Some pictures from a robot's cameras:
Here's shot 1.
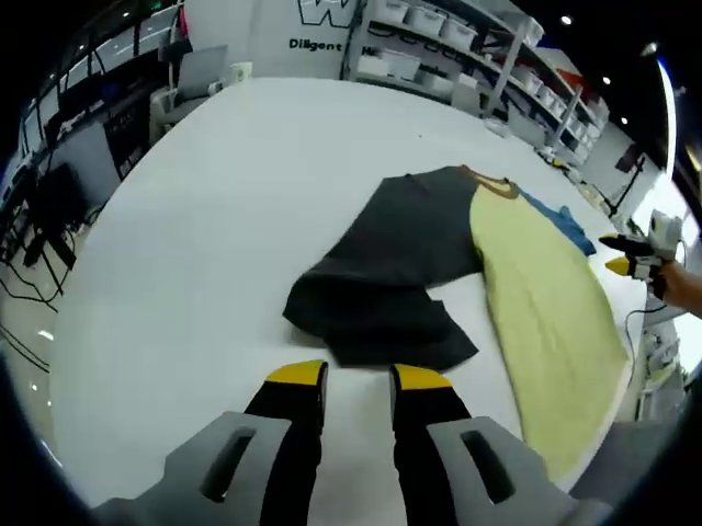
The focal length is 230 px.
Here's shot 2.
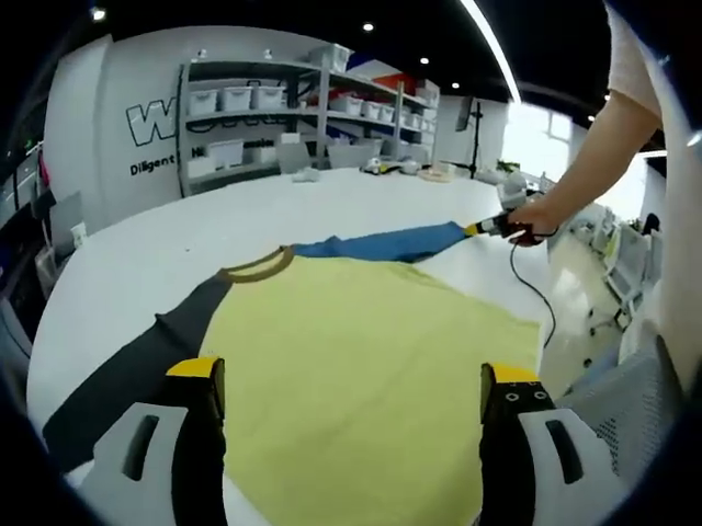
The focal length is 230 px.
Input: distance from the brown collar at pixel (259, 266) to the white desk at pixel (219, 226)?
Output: About 10.0 in
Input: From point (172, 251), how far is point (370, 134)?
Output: About 156.9 in
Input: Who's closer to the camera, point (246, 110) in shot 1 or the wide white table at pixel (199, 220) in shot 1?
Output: The wide white table at pixel (199, 220) in shot 1
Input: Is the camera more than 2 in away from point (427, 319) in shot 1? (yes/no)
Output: Yes
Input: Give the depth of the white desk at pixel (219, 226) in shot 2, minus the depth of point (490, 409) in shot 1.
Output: 15.1 in
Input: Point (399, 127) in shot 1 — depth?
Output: About 15.9 in
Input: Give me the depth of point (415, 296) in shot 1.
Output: About 6.0 in
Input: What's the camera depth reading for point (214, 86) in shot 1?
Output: About 41.1 in
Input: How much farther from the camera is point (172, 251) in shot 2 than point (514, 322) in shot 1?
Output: 8.6 in
